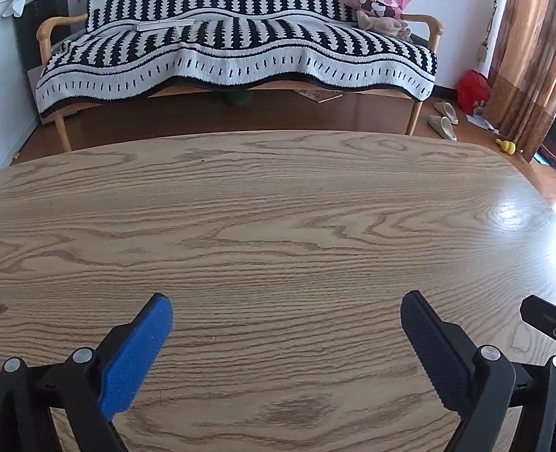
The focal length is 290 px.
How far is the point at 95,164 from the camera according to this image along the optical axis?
34.7cm

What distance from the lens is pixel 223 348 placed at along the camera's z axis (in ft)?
0.695

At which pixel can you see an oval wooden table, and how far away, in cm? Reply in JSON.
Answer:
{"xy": [264, 211], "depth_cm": 31.3}

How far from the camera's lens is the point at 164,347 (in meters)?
0.205

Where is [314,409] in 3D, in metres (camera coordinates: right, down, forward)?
(0.026, 0.138, 0.183)

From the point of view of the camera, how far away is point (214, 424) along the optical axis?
17.0cm

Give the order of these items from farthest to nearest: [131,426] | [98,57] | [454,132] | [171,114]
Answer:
[454,132] → [171,114] → [98,57] → [131,426]

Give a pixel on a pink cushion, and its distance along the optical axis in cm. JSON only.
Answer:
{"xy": [379, 0], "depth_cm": 103.2}

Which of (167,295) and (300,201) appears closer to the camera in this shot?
(167,295)

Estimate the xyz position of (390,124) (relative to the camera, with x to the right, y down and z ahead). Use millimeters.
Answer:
(625, -559, 1438)

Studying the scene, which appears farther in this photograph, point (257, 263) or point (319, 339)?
point (257, 263)

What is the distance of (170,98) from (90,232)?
1438mm

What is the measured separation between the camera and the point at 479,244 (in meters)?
0.303

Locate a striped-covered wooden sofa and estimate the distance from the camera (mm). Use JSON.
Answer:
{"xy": [231, 42], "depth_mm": 811}

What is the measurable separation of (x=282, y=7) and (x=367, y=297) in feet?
4.652

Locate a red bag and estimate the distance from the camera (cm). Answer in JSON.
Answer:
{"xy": [472, 89], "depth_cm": 170.4}

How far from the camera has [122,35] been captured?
79.5 cm

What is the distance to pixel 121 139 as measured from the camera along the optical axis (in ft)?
3.796

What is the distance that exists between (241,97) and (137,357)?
1.466 metres

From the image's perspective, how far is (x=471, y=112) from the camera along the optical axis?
1787 mm

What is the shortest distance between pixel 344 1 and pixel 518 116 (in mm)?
1438
